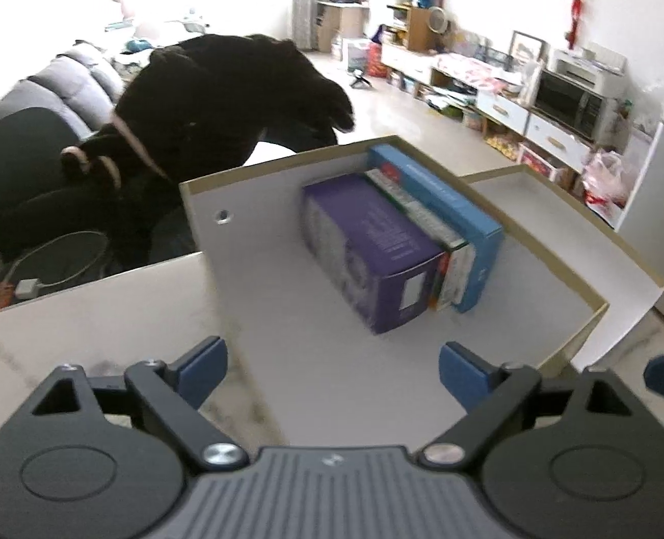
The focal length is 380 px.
What's the depth to point <356, 216>?
327 mm from the camera.
Depth estimate for the cardboard box at <249, 226>, please.
367 mm or so.
Please verify whether the lens is less than 800 mm from point <239, 174>.
Yes.
